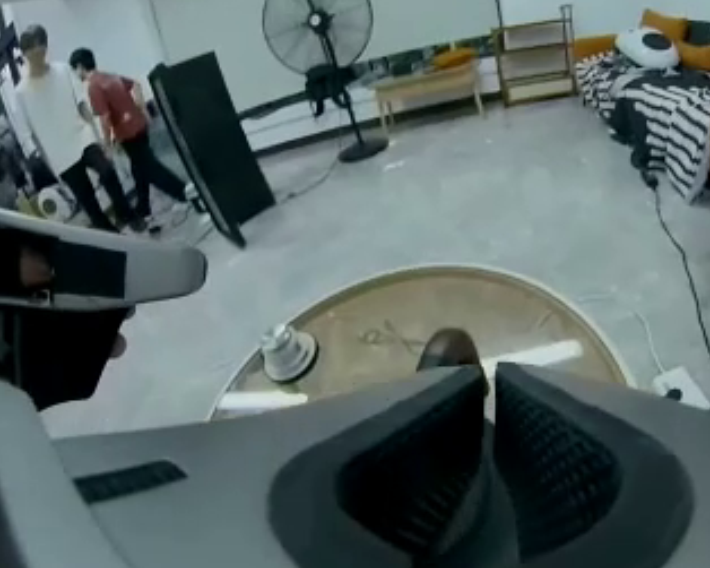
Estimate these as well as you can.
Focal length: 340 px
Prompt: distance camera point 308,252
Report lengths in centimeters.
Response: Point 308,252 is at a depth of 181.8 centimeters.

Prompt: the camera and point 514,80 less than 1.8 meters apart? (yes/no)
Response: no

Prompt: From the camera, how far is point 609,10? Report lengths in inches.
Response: Relative to the camera, point 609,10 sits at a depth of 67.5 inches.

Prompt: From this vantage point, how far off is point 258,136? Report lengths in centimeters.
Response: The estimated depth of point 258,136 from the camera is 352.5 centimeters.

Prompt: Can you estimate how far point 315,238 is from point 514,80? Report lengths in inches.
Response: The direct distance between point 514,80 and point 315,238 works out to 88.5 inches.

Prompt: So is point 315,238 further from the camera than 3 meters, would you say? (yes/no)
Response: no

